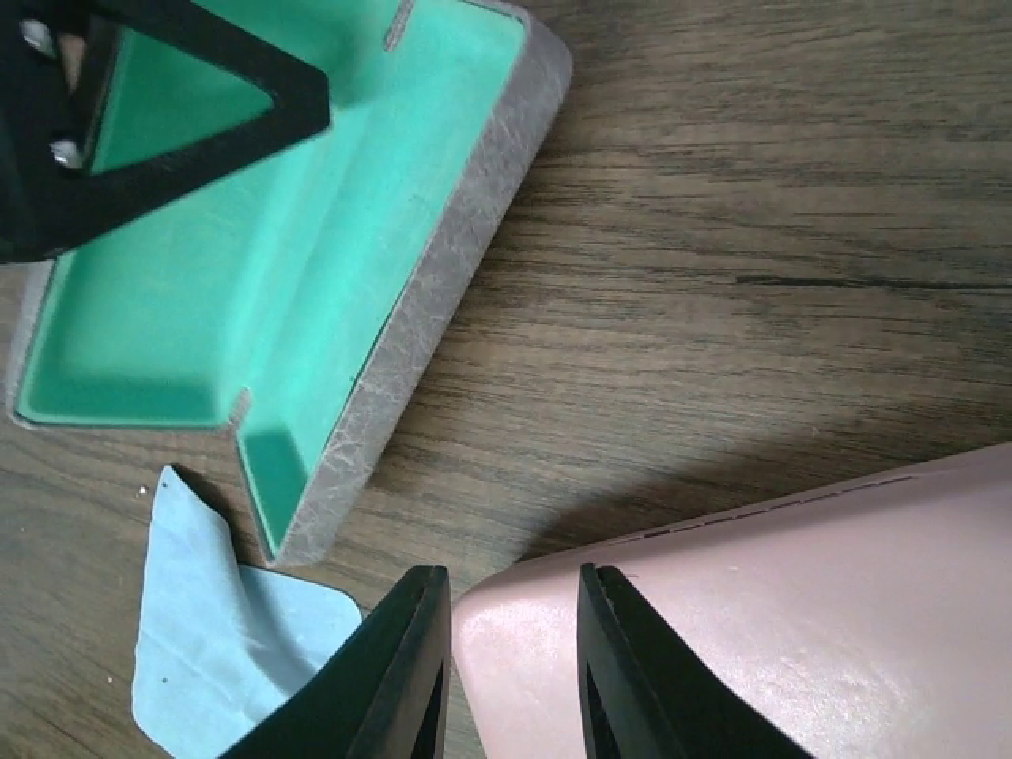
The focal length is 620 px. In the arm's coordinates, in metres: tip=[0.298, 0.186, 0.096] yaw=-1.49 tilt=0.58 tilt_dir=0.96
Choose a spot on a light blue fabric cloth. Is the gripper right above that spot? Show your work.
Light blue fabric cloth: pixel (233, 636)
Where the gripper would land: (649, 482)
Error right in the image ≈ -0.170 m
Error up in the image ≈ -0.085 m
Image right, in the arm's axes = (cos(yaw), sin(yaw)) = (cos(-1.49), sin(-1.49)) = (0.081, -0.997)
Image up, in the arm's axes = (-sin(yaw), cos(yaw)) = (0.997, 0.081)
Move = error right × image right + error up × image up = -0.170 × (0.081, -0.997) + (-0.085) × (0.997, 0.081) = (-0.099, 0.163) m
Target = tip + move = (0.298, 0.186) + (-0.099, 0.163) = (0.199, 0.349) m
Length of the move = √((-0.099)² + 0.163²) = 0.191 m
Lined up (within 0.02 m)? 0.191 ≥ 0.02, so no
